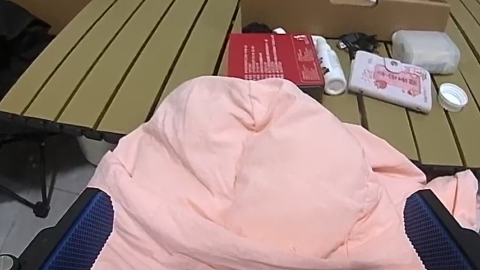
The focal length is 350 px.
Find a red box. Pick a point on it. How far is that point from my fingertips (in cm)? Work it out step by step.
Where the fingertips would meet: at (255, 181), depth ≈ 13.1 cm
Red box: at (275, 64), depth ≈ 38.4 cm
Ahead = object depth - fingertip depth = 38.4 - 13.1 = 25.3 cm
Right of the fingertips ≈ 2.2 cm
Down from the fingertips ≈ -6.4 cm
Total distance = √(ahead² + right² + down²) = √(25.3² + 2.2² + (-6.4)²) = 26.2 cm
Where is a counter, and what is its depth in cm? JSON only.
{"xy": [148, 49], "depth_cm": 46.8}
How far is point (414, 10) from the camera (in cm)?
45.3
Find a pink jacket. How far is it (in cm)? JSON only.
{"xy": [254, 211], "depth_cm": 21.8}
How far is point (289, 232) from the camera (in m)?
0.209
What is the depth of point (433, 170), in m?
0.321
